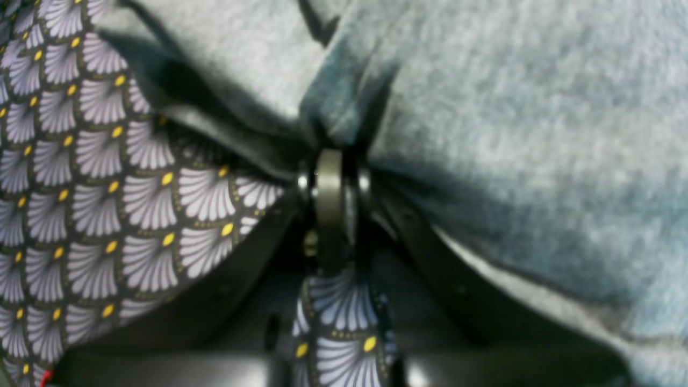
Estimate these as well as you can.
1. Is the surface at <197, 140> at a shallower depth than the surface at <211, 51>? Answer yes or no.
no
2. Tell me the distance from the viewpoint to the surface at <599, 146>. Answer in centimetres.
9.0 centimeters
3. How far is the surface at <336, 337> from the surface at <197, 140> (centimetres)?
10.3 centimeters
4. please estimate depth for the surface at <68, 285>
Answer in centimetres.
13.1 centimeters
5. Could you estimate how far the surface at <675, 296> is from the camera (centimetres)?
9.5 centimeters
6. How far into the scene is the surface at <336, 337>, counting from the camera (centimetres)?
11.2 centimeters
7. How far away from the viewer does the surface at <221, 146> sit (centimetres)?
13.0 centimeters
